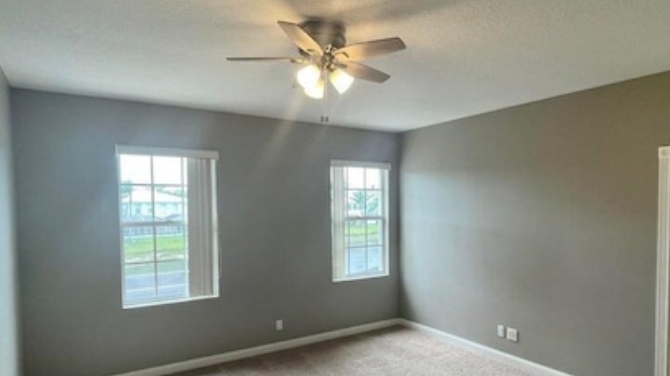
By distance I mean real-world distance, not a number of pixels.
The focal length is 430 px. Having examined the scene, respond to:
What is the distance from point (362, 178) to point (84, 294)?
10.8ft

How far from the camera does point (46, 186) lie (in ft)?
12.9

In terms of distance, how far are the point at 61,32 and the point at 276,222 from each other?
8.97 feet

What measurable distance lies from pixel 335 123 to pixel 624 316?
3.65m

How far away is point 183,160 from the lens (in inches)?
180

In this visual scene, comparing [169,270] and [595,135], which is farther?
[169,270]

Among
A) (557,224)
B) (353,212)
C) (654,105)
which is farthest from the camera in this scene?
(353,212)

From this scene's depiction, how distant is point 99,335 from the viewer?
13.2ft

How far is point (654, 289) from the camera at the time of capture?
117 inches

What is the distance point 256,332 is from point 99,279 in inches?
64.0

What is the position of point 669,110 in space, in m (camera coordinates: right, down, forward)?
(2.50, -0.58, 3.02)

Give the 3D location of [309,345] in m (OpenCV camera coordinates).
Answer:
(-0.28, 1.87, 4.94)

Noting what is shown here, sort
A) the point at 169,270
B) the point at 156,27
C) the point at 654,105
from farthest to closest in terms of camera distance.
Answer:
1. the point at 169,270
2. the point at 654,105
3. the point at 156,27

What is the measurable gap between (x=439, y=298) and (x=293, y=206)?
210 centimetres

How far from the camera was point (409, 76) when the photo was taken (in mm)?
3374

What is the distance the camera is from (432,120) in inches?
200

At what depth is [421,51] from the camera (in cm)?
286

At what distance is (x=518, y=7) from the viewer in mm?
2174

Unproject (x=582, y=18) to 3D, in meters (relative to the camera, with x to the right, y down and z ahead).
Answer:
(1.33, -0.90, 2.27)

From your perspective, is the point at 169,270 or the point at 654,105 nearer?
the point at 654,105

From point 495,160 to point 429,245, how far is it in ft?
4.68

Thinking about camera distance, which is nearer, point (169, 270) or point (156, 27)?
point (156, 27)

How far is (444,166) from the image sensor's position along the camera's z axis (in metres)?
5.12
